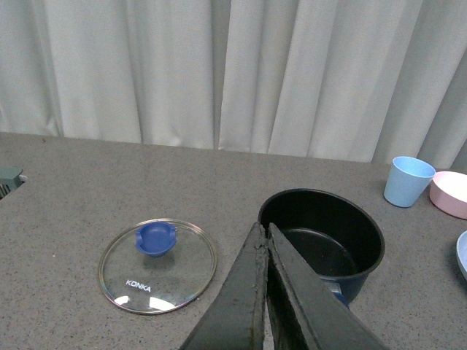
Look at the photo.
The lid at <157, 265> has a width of 16 cm.
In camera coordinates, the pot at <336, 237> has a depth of 47 cm.
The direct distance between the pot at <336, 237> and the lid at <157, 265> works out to 28 cm.
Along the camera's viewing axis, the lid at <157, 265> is 42 cm out.
